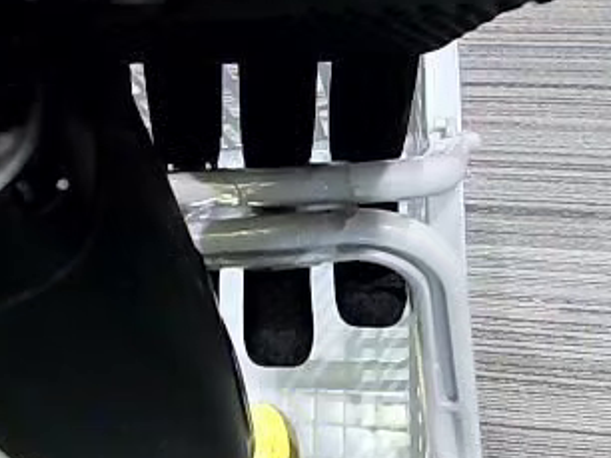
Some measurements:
1. How far does the spot at pixel (316, 69) lie from the point of view of this shot? Use inches. No need to be exact.
4
2. What's the depth of the spot at pixel (596, 137) in this frame? Use inches. No need to be exact.
32
3. Along the camera's optical axis, how much farther is the spot at pixel (522, 147) than the spot at pixel (358, 421)? Use inches. No need to be exact.
16
4. How far away does the spot at pixel (230, 253) sit from the point where this was shot? Use inches. No need to be exact.
4
5. How far does the camera sit from the spot at pixel (376, 175)? Use inches. No need to be exact.
4
